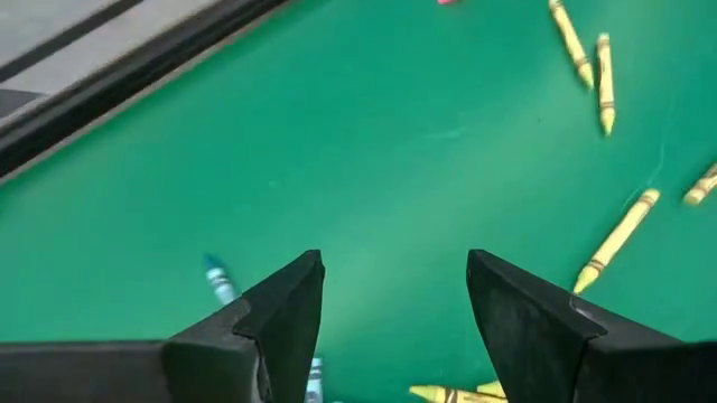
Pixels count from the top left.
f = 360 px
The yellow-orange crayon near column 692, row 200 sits 0.257 metres from the gripper's fingertips.
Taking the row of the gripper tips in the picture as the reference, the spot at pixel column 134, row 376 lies below it.
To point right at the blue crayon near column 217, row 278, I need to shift 0.102 metres to the left and 0.067 metres down.
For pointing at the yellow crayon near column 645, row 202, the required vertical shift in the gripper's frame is down.
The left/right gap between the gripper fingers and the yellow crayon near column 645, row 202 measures 0.183 metres to the right.
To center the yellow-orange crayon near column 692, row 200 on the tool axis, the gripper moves 0.217 metres to the right and 0.026 metres down.
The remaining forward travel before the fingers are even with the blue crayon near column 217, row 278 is 0.103 metres.
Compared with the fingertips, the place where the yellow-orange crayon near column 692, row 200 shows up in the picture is higher.
